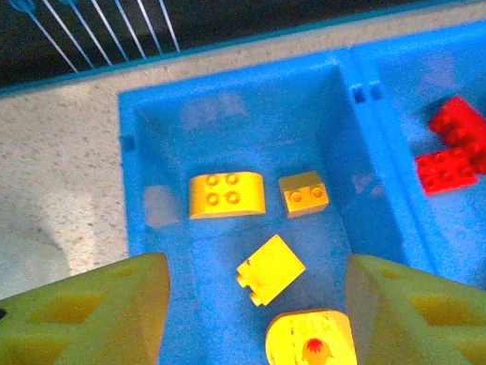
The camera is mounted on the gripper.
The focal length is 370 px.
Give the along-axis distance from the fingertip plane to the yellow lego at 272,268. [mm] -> Close to 121 millimetres.
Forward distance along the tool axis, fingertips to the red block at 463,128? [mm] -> Something like 204 millimetres.
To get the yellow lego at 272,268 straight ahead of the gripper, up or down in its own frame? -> For pointing at the yellow lego at 272,268, the required vertical shift in the gripper's frame is down.
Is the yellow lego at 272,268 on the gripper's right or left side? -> I'd say right.
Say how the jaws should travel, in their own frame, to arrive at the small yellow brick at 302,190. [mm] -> It's 37 millimetres to the right, 92 millimetres down and 168 millimetres forward.
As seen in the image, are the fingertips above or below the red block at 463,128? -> In the image, the fingertips are below the red block at 463,128.
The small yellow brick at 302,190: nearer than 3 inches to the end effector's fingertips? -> No.
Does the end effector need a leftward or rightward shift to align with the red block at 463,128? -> It's right for the red block at 463,128.
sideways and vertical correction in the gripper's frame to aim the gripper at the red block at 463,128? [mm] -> Aligning the claw with the red block at 463,128 in the gripper's own frame takes 170 millimetres to the right and 54 millimetres down.
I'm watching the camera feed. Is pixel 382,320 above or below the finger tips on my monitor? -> Pixel 382,320 appears below the finger tips in the image.
